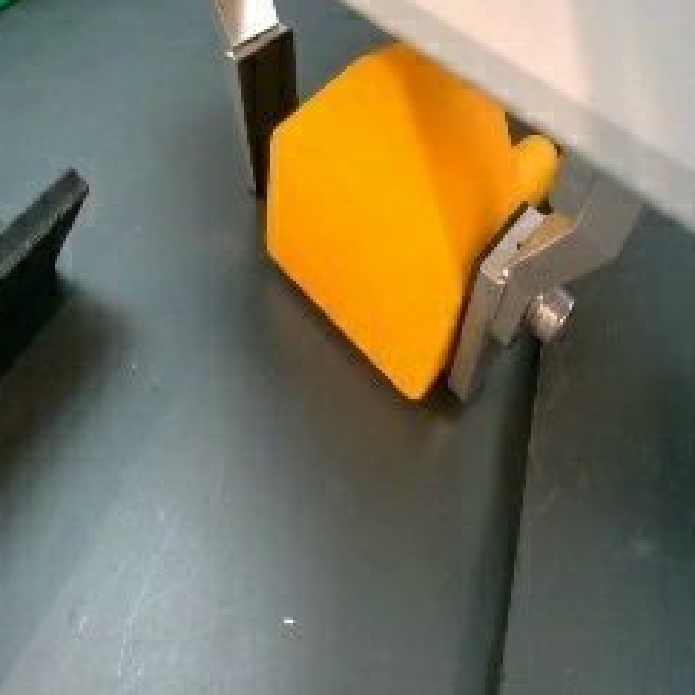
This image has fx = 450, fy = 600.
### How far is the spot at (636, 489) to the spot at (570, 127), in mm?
approximately 61 mm

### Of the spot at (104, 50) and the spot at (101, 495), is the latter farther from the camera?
no

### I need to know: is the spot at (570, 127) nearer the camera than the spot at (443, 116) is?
yes

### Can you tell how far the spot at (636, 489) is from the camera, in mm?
approximately 94 mm

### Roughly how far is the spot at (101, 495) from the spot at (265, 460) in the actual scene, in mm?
approximately 40 mm

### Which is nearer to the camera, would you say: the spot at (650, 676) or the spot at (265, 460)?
the spot at (650, 676)

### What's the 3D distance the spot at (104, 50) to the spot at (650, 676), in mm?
approximately 248 mm

